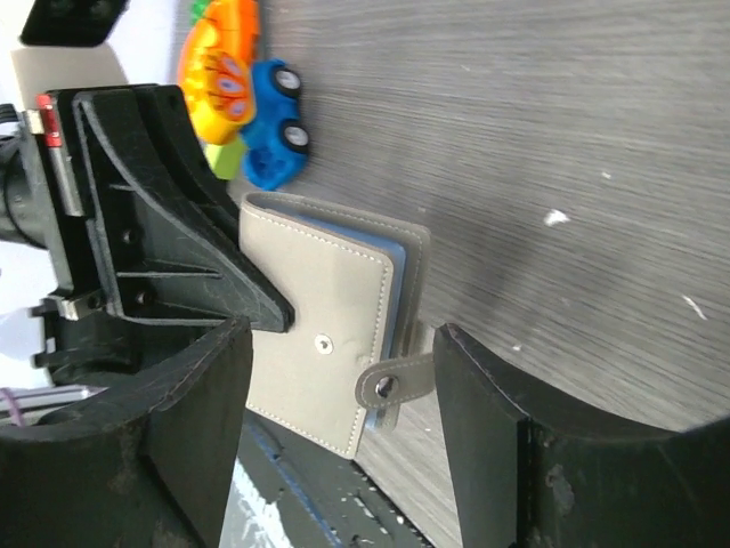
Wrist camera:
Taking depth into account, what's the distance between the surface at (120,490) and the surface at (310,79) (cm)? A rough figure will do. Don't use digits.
thirty-six centimetres
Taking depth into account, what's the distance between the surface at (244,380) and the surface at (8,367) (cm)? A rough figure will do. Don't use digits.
thirty-eight centimetres
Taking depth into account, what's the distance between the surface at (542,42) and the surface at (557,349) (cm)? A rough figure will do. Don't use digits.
fourteen centimetres
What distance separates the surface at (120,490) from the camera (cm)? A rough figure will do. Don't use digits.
six centimetres
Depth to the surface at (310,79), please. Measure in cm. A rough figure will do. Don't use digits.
thirty-seven centimetres
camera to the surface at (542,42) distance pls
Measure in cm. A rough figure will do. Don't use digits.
twenty-three centimetres
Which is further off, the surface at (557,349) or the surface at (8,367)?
the surface at (8,367)
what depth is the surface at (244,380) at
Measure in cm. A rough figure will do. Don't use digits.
fourteen centimetres
